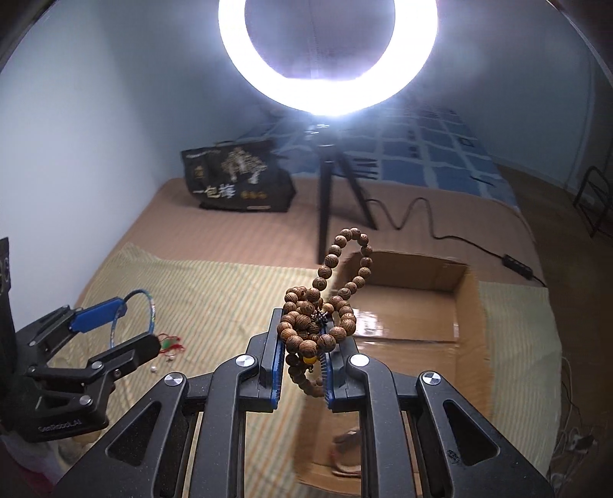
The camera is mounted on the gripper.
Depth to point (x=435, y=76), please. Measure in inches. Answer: Looks like 36 inches.
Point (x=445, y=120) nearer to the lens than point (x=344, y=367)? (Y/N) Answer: N
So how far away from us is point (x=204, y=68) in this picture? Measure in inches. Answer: Around 24 inches.
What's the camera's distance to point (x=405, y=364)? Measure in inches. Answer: Roughly 9 inches from the viewpoint.
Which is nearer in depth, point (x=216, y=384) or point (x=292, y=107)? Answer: Looks like point (x=216, y=384).
